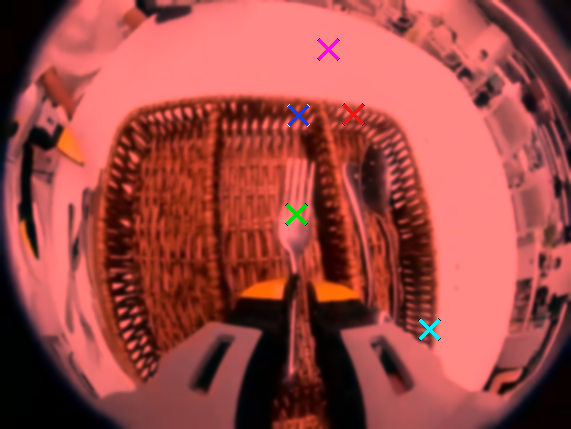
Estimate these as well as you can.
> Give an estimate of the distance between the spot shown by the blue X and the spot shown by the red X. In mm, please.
49 mm
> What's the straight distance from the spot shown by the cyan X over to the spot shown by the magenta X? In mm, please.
392 mm
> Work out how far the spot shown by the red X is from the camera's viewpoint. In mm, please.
150 mm
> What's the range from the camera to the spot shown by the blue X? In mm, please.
147 mm
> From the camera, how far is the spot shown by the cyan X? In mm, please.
105 mm
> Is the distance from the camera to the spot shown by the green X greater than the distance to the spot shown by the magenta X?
nope
